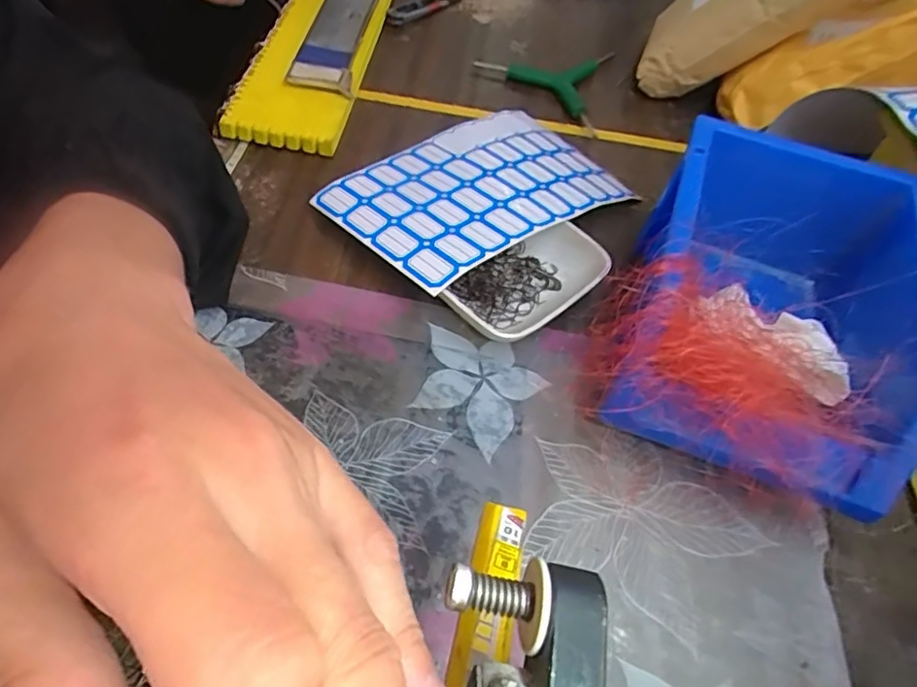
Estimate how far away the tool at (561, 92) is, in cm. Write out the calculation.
Opposite edges: (473, 62), (596, 136)
Real span across the line of sight ≈ 11.4 cm
Apparent span = √((596 − 473)² + (136 − 62)²) = 144 px
Focal length ≈ 580 px
Depth = focal length × real span ÷ apparent span = 580 × 11.4 ÷ 144 = 45.9 cm
